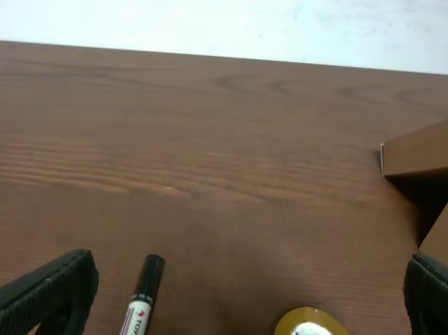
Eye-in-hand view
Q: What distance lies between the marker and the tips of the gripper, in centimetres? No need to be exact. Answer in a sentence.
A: The distance from the fingertips to the marker is 17 centimetres.
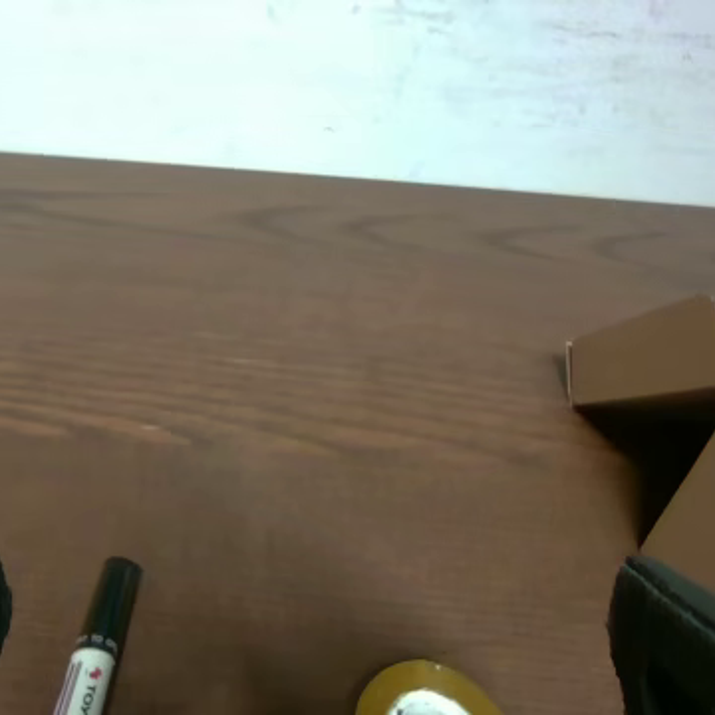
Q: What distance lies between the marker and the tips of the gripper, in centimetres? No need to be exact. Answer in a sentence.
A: The distance from the fingertips to the marker is 17 centimetres.
